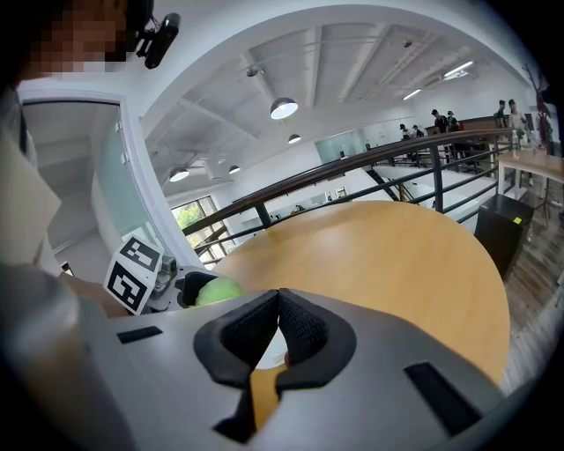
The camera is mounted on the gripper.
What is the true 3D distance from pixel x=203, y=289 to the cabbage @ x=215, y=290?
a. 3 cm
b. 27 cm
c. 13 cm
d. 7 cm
a. 3 cm
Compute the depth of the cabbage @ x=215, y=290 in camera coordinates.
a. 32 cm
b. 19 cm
b. 19 cm
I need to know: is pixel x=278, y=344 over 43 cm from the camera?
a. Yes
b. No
b. No
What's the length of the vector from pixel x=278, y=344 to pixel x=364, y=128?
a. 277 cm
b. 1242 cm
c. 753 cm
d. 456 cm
c. 753 cm
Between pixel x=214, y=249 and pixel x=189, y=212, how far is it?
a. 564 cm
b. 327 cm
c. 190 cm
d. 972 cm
c. 190 cm
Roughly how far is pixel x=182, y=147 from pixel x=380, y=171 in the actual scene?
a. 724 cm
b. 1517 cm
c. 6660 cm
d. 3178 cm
a. 724 cm
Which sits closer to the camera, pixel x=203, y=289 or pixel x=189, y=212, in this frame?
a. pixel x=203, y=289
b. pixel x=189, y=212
a. pixel x=203, y=289
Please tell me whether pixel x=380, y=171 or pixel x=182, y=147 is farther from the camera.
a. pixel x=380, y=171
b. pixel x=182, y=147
a. pixel x=380, y=171
